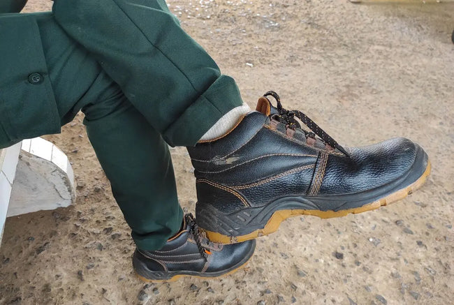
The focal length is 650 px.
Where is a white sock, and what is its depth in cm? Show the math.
Position in the image: (225, 123)
Opposite edges: (199, 140), (248, 105)
Size in pixels = √((248 - 199)² + (140 - 105)²) = 60 px
Real size ≈ 7.5 cm
Distance from the camera = focal length × real size / size in pixels = 650 × 7.5 / 60 = 81.2 cm
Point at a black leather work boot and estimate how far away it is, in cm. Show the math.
Position in the image: (295, 175)
Opposite edges: (196, 181), (429, 165)
Size in pixels = √((429 - 196)² + (181 - 165)²) = 234 px
Real size ≈ 30.3 cm
Distance from the camera = focal length × real size / size in pixels = 650 × 30.3 / 234 = 84.2 cm
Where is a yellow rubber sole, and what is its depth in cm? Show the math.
Position in the image: (320, 214)
Opposite edges: (209, 239), (429, 172)
Size in pixels = √((429 - 209)² + (239 - 172)²) = 230 px
Real size ≈ 30.4 cm
Distance from the camera = focal length × real size / size in pixels = 650 × 30.4 / 230 = 85.9 cm
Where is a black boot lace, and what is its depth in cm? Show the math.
Position in the image: (305, 121)
Opposite edges: (263, 95), (348, 155)
Size in pixels = √((348 - 263)² + (155 - 95)²) = 104 px
Real size ≈ 13.6 cm
Distance from the camera = focal length × real size / size in pixels = 650 × 13.6 / 104 = 85.0 cm
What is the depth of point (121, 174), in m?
0.82
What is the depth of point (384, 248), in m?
1.07
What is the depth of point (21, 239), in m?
1.04
